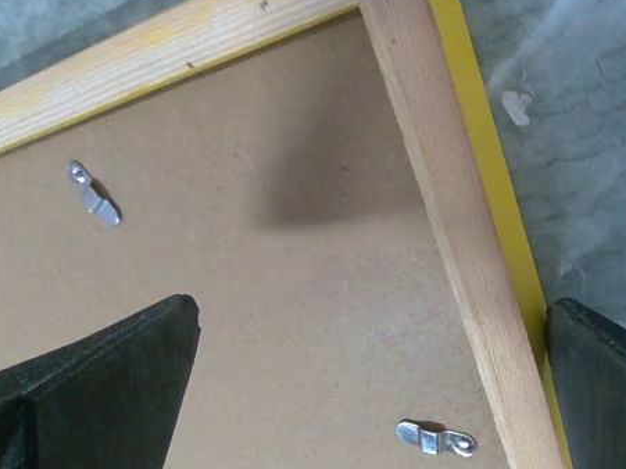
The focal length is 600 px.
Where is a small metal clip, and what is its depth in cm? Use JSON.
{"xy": [437, 440], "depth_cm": 17.8}
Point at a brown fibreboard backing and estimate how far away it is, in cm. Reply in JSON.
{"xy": [250, 167], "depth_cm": 16.8}
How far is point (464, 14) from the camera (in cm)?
13.6
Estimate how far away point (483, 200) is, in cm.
13.8
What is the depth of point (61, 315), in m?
0.23
